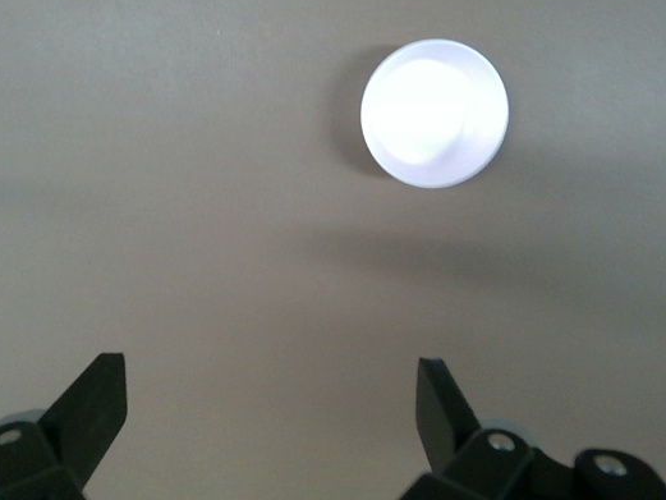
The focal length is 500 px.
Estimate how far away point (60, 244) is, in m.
0.48
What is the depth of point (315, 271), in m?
0.48
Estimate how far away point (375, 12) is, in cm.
43.4
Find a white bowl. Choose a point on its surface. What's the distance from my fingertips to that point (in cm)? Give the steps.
Where the fingertips would meet: pixel (272, 386), depth ≈ 16.4 cm
White bowl: pixel (433, 102), depth ≈ 43.7 cm
Ahead = object depth - fingertip depth = 43.7 - 16.4 = 27.3 cm
Right of the fingertips ≈ 12.6 cm
Down from the fingertips ≈ -14.7 cm
Total distance = sqrt(ahead^2 + right^2 + down^2) = sqrt(27.3^2 + 12.6^2 + (-14.7)^2) = 33.5 cm
